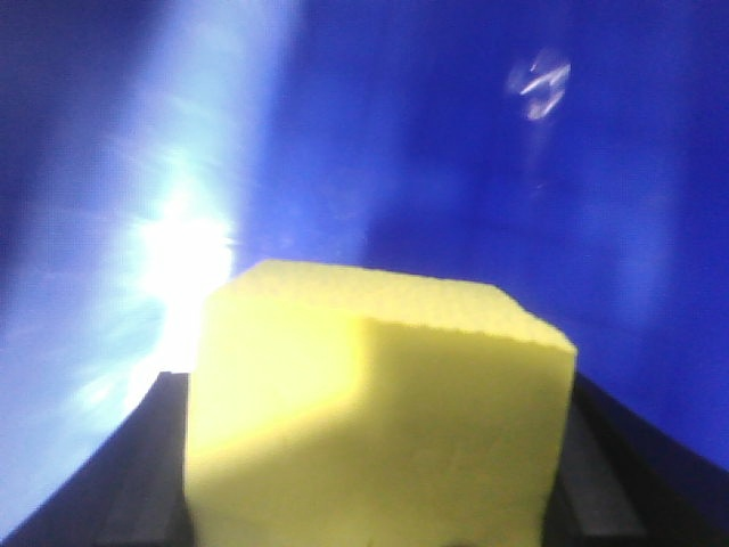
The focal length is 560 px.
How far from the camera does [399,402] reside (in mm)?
79

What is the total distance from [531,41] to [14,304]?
251 mm

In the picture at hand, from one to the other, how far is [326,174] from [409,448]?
0.18 m

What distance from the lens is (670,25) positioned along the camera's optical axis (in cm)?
27.0

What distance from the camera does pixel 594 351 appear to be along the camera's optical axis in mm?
237

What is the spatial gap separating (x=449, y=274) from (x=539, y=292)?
3.9cm

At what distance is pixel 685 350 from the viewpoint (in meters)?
0.24

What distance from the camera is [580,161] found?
0.836ft

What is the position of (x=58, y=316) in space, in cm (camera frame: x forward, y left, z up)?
(22.7, 12.2, -2.4)

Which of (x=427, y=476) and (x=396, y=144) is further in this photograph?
(x=396, y=144)

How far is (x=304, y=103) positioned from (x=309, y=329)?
192mm

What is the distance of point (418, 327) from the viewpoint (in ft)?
0.26

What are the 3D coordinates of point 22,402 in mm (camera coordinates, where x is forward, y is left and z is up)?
(219, 132, -57)

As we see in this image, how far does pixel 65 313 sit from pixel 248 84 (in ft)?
0.40

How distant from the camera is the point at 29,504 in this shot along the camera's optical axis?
0.22 meters

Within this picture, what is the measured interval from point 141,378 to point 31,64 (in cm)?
13.9

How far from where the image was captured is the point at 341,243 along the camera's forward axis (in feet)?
0.79

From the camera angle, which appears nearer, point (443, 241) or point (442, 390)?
point (442, 390)

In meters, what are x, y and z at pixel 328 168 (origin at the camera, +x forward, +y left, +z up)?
(0.247, 0.016, 0.038)

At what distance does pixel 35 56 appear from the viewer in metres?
0.24
